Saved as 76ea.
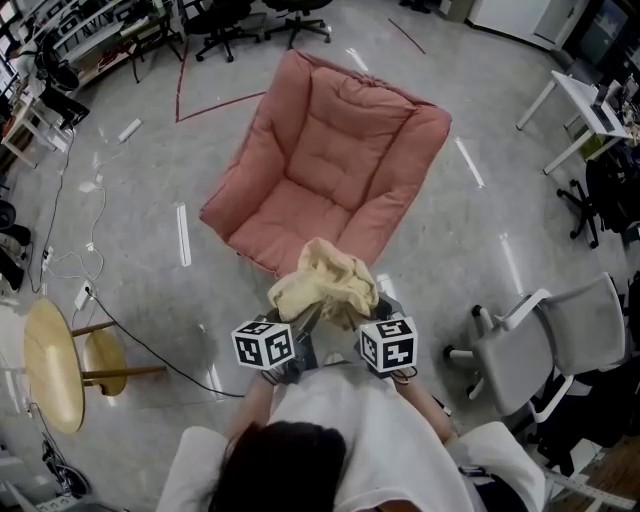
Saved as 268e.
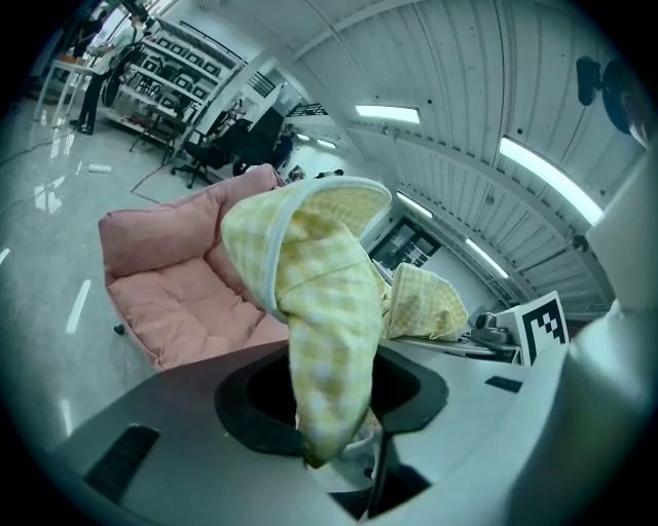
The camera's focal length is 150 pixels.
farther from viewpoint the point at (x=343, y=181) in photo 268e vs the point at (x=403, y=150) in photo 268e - the point at (x=403, y=150) in photo 268e
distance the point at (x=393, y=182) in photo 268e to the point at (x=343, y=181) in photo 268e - 4.8 meters
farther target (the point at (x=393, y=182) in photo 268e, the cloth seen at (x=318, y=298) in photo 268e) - the point at (x=393, y=182) in photo 268e
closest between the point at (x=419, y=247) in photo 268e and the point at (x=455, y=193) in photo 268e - the point at (x=455, y=193) in photo 268e
